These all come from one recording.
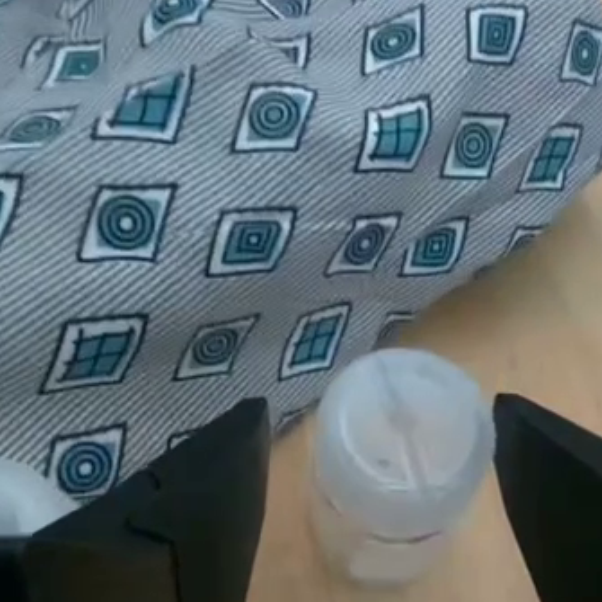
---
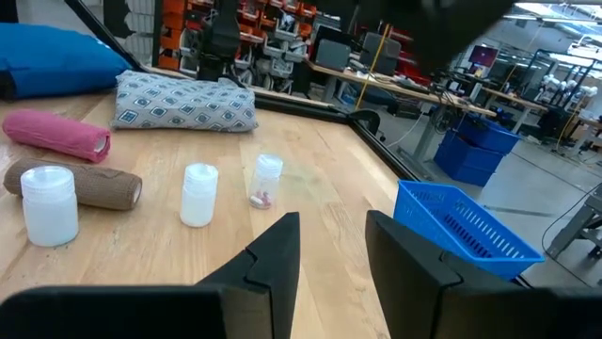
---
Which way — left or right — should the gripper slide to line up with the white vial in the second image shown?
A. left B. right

A

